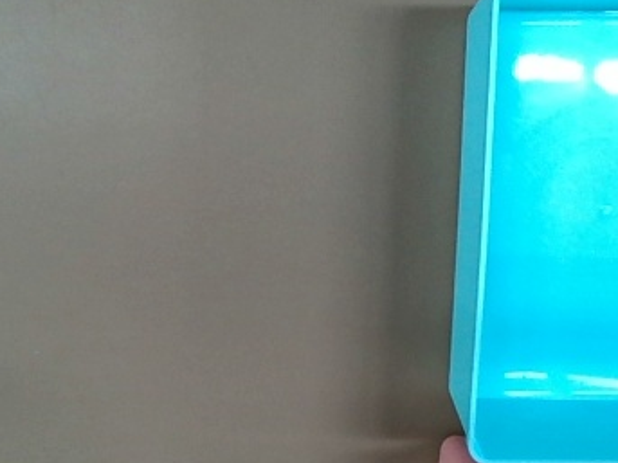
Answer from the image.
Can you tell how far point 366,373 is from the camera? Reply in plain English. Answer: Relative to the camera, point 366,373 sits at a depth of 55.0 centimeters.
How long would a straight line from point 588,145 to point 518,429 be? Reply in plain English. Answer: Going straight from point 588,145 to point 518,429 covers 21.8 centimeters.
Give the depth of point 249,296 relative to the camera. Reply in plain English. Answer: The camera sees point 249,296 at a depth of 53.9 centimeters.
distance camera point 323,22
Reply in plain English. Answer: The depth at point 323,22 is 52.0 centimeters.
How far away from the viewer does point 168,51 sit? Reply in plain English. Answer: Point 168,51 lies at roughly 51.7 centimeters from the camera.
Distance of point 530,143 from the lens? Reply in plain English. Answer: The depth of point 530,143 is 53.7 centimeters.
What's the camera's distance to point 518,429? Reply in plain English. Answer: Judging by eye, point 518,429 is 50.3 centimeters from the camera.
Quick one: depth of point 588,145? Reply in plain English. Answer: The depth of point 588,145 is 53.9 centimeters.
